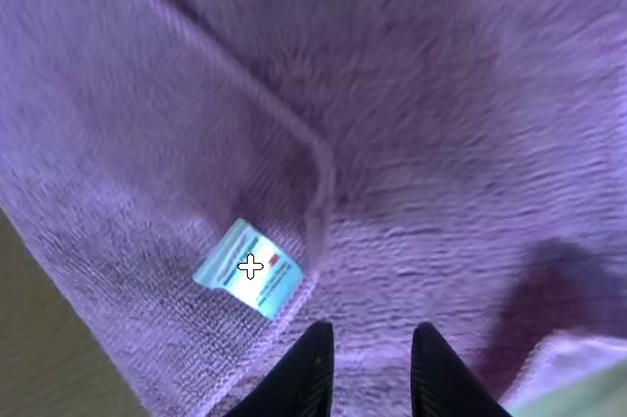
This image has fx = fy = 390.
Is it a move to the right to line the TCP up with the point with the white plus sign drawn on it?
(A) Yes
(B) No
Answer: (B)
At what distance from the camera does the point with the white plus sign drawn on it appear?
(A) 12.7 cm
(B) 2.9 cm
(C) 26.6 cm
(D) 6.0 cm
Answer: (A)
